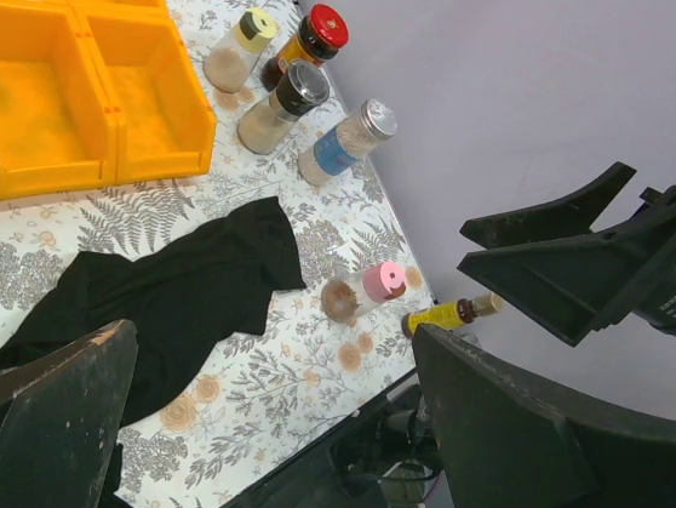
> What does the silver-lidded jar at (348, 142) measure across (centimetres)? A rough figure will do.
5 centimetres
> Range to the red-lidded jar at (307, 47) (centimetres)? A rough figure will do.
65 centimetres
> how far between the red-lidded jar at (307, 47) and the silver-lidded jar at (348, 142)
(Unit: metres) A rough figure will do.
0.15 metres
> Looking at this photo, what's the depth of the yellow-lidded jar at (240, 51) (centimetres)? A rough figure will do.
62 centimetres
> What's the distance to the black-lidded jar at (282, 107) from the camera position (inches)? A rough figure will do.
24 inches
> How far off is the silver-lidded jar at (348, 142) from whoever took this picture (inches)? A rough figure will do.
25 inches
